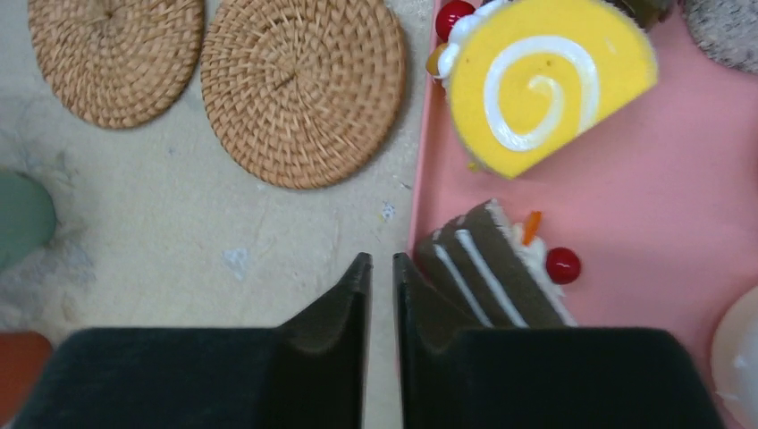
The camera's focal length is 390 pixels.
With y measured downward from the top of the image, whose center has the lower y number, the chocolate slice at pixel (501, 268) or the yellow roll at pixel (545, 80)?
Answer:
the yellow roll
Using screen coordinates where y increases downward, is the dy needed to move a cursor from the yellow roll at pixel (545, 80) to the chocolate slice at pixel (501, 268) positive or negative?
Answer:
positive
